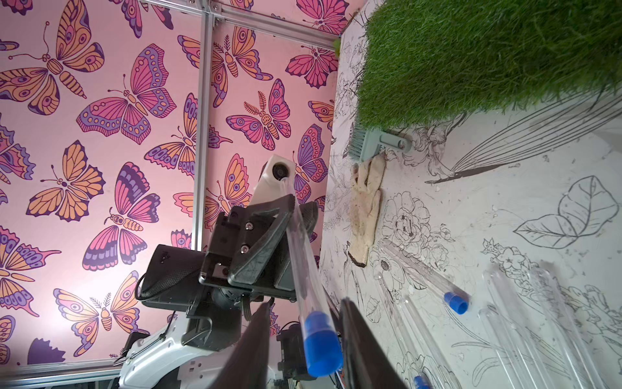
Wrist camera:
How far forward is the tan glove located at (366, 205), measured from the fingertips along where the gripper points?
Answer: 31.3 cm
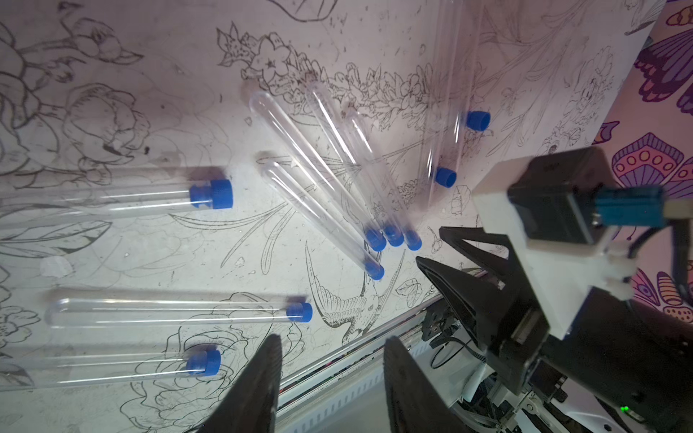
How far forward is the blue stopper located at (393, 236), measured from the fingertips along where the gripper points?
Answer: 13.6 cm
